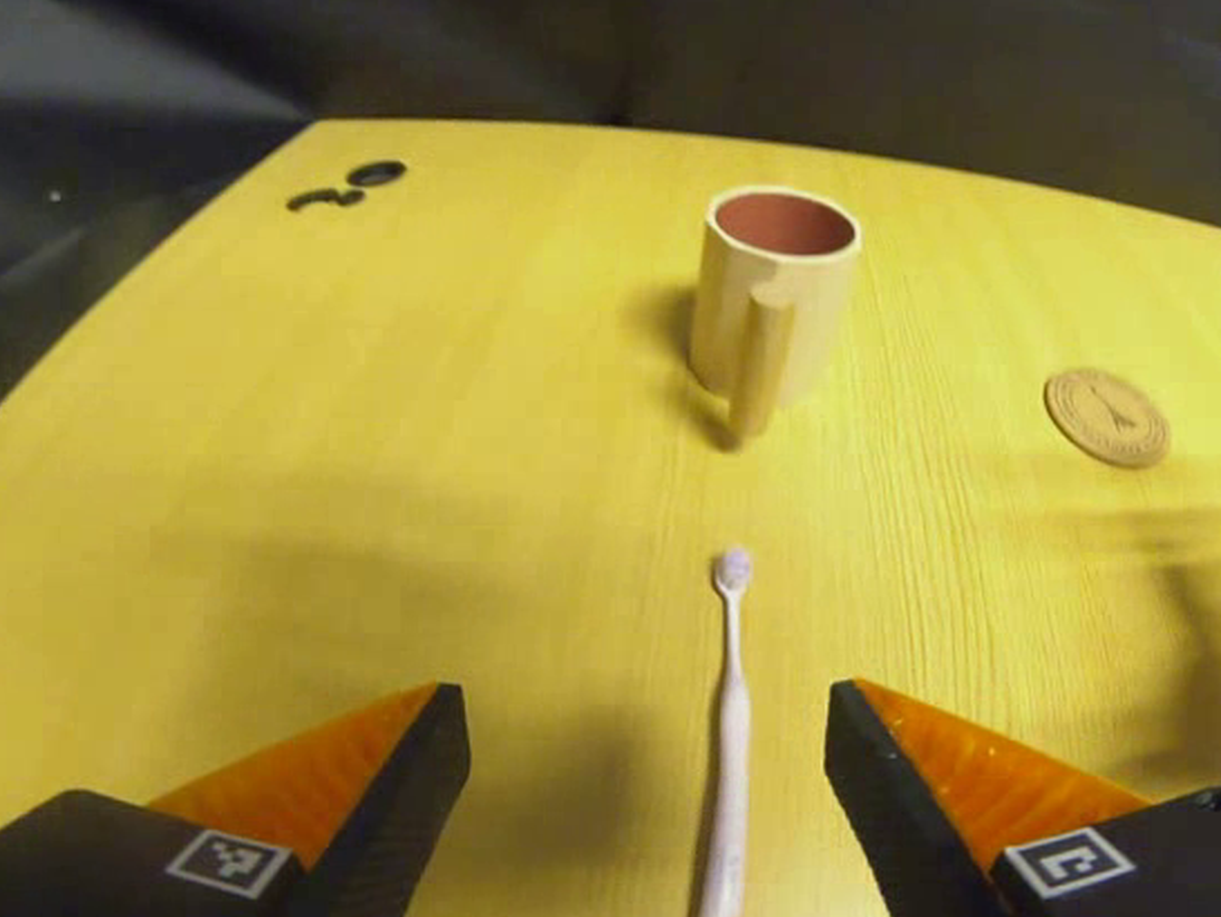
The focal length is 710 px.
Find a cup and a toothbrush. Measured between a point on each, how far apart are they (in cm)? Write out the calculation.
Cup: at (774, 233), depth ≈ 37.6 cm
Toothbrush: at (734, 558), depth ≈ 29.1 cm
Gap across the image ≈ 17.8 cm
Depth gap = 37.6 − 29.1 = 8.5 cm
Distance = √(gap across the image² + depth gap²) = √(17.8² + 8.5²) = 19.7 cm
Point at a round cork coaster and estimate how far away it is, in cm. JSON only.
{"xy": [1103, 412], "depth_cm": 37.3}
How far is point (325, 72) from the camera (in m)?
0.597
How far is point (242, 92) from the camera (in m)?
0.598
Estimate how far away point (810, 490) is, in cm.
32.6
